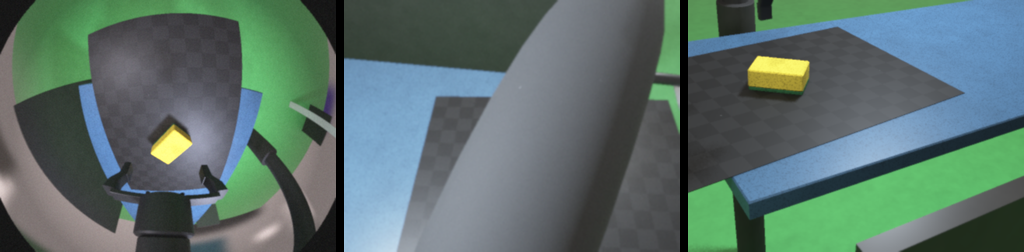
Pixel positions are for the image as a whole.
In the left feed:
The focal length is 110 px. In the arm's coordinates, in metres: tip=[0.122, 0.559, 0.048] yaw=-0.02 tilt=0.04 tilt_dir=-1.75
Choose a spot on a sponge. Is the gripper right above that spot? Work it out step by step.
Sponge: at (171, 144)
Going straight down, the gripper lands at: (168, 124)
Offset right in the picture ≈ 0.010 m
Offset up in the picture ≈ -0.033 m
Picture right, in the arm's axes = (cos(yaw), sin(yaw)) = (cos(-0.02), sin(-0.02)) = (1.000, -0.020)
Picture up, in the arm's axes = (-sin(yaw), cos(yaw)) = (0.020, 1.000)
Move = offset right · picture right + offset up · picture up = 0.010 · (1.000, -0.020) + (-0.033) · (0.020, 1.000) = (0.009, -0.033) m
New position = tip + move = (0.122, 0.559) + (0.009, -0.033) = (0.131, 0.526) m
Distance to move = √(0.009² + (-0.033)²) = 0.034 m
Lined up (within 0.02 m)? 0.034 ≥ 0.02, so no
